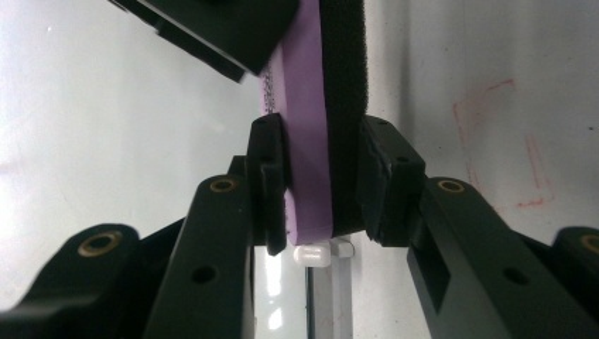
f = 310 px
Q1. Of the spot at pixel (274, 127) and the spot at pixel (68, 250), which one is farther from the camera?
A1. The spot at pixel (274, 127).

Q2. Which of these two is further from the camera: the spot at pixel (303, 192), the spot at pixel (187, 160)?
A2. The spot at pixel (187, 160).

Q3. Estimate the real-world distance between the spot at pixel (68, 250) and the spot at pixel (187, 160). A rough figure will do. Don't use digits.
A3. Sixteen centimetres.

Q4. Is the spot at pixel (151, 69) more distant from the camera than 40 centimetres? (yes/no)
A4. No.

